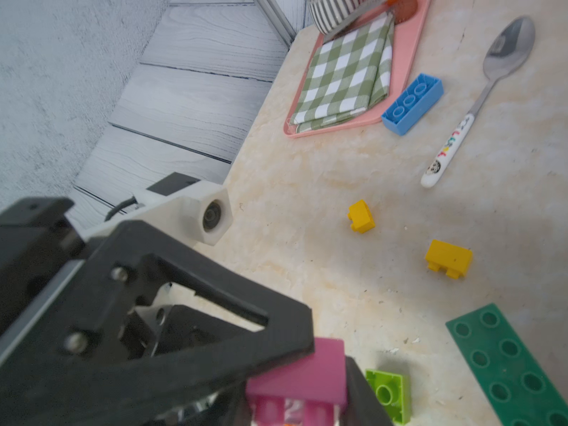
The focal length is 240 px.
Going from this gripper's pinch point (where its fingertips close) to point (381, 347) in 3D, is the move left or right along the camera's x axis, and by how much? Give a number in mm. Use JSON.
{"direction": "right", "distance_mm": 87}

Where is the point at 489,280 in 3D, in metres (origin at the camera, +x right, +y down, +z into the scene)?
(0.168, 0.052, 0.182)

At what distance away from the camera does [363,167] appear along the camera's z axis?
0.31m

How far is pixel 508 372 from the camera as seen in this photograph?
11.9 cm

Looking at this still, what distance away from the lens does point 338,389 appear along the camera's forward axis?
0.07 meters

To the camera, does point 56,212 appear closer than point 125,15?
Yes

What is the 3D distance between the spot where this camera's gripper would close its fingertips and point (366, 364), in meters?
0.17

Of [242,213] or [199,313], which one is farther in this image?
[242,213]

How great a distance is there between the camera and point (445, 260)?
7.72 inches

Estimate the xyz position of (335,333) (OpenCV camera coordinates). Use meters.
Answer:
(0.056, 0.122, 0.250)

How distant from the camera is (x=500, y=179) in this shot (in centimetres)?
20.6

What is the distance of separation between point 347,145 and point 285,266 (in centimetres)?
18.5

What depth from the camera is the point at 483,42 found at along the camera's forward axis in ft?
0.89

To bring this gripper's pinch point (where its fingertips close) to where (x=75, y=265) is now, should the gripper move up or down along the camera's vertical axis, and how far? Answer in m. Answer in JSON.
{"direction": "up", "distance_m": 0.042}

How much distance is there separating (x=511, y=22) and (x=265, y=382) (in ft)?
1.30

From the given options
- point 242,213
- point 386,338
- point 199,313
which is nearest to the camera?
point 199,313

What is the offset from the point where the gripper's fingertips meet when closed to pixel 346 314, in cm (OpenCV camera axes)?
(6.2, 4.8, 15.9)

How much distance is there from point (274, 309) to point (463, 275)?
0.19 meters

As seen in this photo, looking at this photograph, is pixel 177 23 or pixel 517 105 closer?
pixel 517 105

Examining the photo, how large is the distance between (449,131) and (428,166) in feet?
0.14

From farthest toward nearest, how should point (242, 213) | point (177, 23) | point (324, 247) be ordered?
point (177, 23), point (242, 213), point (324, 247)

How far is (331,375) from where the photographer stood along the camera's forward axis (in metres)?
0.07

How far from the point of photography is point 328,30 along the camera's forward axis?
0.43 meters

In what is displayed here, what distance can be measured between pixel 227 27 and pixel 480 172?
0.59 m

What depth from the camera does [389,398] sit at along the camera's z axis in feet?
0.60

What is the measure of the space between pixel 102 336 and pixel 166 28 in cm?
63.5

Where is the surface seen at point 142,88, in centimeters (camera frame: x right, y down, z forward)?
(-28.5, -23.3, 52.0)
